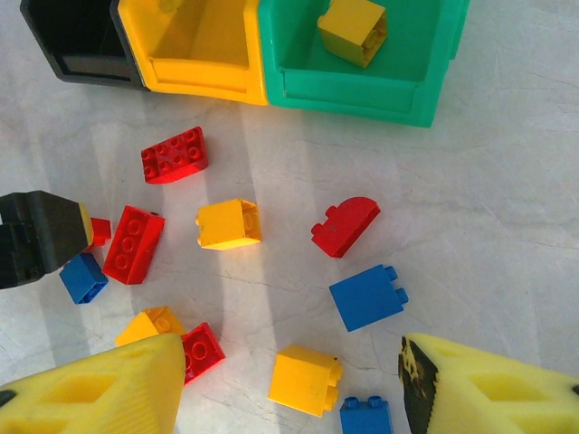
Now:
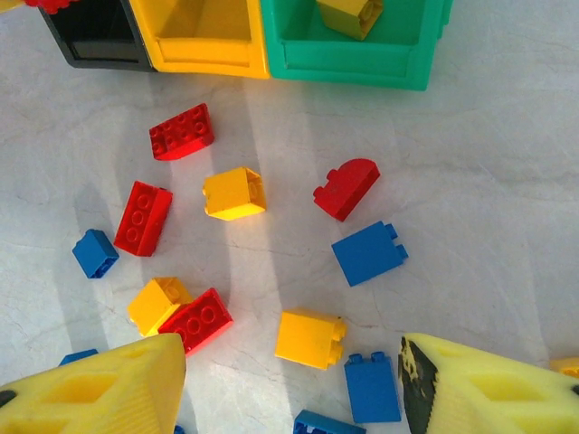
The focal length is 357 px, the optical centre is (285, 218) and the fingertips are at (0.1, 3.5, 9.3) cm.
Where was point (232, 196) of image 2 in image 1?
[227, 228]
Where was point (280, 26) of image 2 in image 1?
[280, 54]
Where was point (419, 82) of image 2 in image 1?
[424, 119]
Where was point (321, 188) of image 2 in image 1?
[320, 225]
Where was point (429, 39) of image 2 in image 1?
[436, 76]
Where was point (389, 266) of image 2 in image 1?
[388, 312]
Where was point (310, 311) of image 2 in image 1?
[306, 349]
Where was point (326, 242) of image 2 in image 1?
[323, 279]
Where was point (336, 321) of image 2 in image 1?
[333, 364]
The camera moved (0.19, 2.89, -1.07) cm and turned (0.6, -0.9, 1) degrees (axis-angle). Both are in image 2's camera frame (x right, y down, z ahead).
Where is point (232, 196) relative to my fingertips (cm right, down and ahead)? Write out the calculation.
In image 1: (227, 228)
Lens distortion: small
With the camera's turn undone = (227, 228) rotated by (-0.6, 0.9, -1) degrees = (233, 233)
Disparity in y = 233 − 196 = 37 px
Pixels from centre = 233 − 218 = 15 px
Depth = (focal length × move down − pixels from centre × move ahead) / disparity = (357 × 2.89 − 15 × (-1.07)) / 37 = (1031.73 − (-16.05)) / 37 = 1047.78 / 37 = 28.3 cm
Right of the camera = (x − centre x) × depth / focal length = (232 − 285) × 28.3 / 357 = -4.2 cm
Down from the camera = (y − centre y) × depth / focal length = (196 − 218) × 28.3 / 357 = -1.7 cm
From the fingertips = (right, down, depth) − fingertips = (-4.2, -1.7, 28.3) − (0.1, 3.5, 9.3) = (-4.3, -5.2, 19.0) cm
Would closing now pinch that exact spot? no
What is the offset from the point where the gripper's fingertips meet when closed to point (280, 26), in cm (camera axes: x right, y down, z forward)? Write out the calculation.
In image 1: (280, 54)
Lens distortion: small
With the camera's turn undone = (280, 54) rotated by (-0.6, 0.9, -1) degrees = (283, 59)
Disparity in y = 59 − 26 = 33 px
Pixels from centre = 59 − 218 = -159 px
Depth = (focal length × move down − pixels from centre × move ahead) / disparity = (357 × 2.89 − (-159) × (-1.07)) / 33 = (1031.73 − 170.13) / 33 = 861.6 / 33 = 26.1 cm
Right of the camera ≈ -0.3 cm
Down from the camera ≈ -14.2 cm
From the fingertips = (right, down, depth) − fingertips = (-0.3, -14.2, 26.1) − (0.1, 3.5, 9.3) = (-0.4, -17.7, 16.8) cm
Would closing now pinch that exact spot? no
